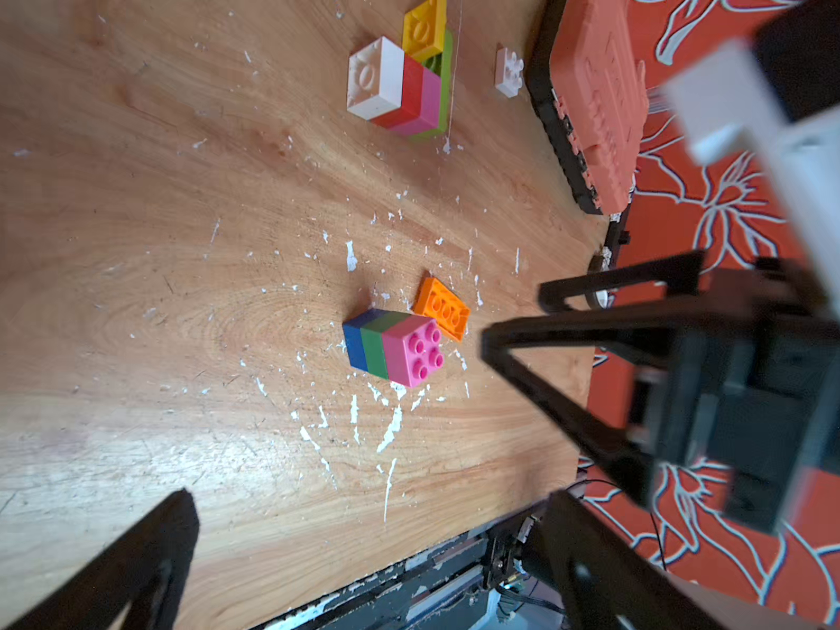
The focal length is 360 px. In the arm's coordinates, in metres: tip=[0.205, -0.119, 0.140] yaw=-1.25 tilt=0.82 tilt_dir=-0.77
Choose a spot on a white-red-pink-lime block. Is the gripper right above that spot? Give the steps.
White-red-pink-lime block: at (404, 88)
Spot straight below the gripper: (202, 387)
Offset right in the image ≈ 0.117 m
Offset up in the image ≈ 0.160 m
Image right, in the arm's axes = (cos(yaw), sin(yaw)) = (cos(-1.25), sin(-1.25)) = (0.315, -0.949)
Image up, in the arm's axes = (-sin(yaw), cos(yaw)) = (0.949, 0.315)
Move = offset right · image right + offset up · image up = 0.117 · (0.315, -0.949) + 0.160 · (0.949, 0.315) = (0.189, -0.061) m
New position = tip + move = (0.205, -0.119) + (0.189, -0.061) = (0.394, -0.180) m
Length of the move = √(0.189² + (-0.061)²) = 0.199 m
Lined up (within 0.02 m)? 0.199 ≥ 0.02, so no
